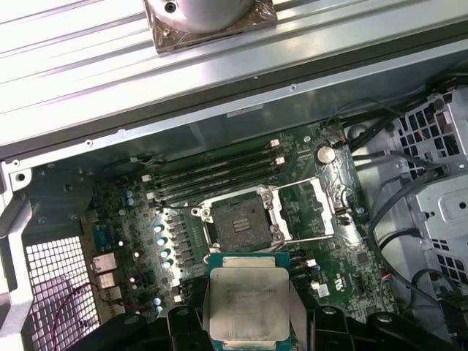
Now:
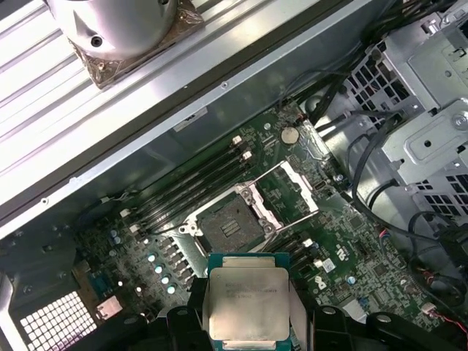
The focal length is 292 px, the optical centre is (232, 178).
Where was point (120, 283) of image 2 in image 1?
[120, 243]
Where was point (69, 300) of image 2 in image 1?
[71, 243]
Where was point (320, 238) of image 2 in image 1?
[323, 262]
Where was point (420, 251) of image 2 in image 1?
[417, 306]
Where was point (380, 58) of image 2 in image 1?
[441, 109]
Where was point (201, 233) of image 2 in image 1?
[211, 221]
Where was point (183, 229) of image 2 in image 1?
[195, 212]
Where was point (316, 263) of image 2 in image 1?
[313, 285]
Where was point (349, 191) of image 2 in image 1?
[365, 227]
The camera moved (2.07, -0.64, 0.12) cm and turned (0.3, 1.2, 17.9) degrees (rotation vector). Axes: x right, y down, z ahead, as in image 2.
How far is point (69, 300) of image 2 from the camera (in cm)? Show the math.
Match in image 1: (71, 243)
Lens distortion: small
Corrected for the turn = (71, 243) rotated by (-0.3, -1.2, -17.9) degrees = (91, 293)
Disparity in x = 91 − 69 = 22 px
Pixels from centre = 91 − 232 = -141 px
Depth = (focal length × move right − pixels from centre × move ahead) ÷ disparity = (292 × 2.07 − (-141) × 0.12) ÷ 22 = (604.44 − (-16.92)) ÷ 22 = 621.36 ÷ 22 = 28.2 cm
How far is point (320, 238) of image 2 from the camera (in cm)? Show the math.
Match in image 1: (323, 262)
Lens distortion: small
Corrected for the turn = (323, 262) rotated by (-0.3, -1.2, -17.9) degrees = (338, 232)
Disparity in x = 338 − 320 = 18 px
Pixels from centre = 338 − 232 = 106 px
Depth = (focal length × move right − pixels from centre × move ahead) ÷ disparity = (292 × 2.07 − 106 × 0.12) ÷ 18 = (604.44 − 12.72) ÷ 18 = 591.72 ÷ 18 = 32.9 cm
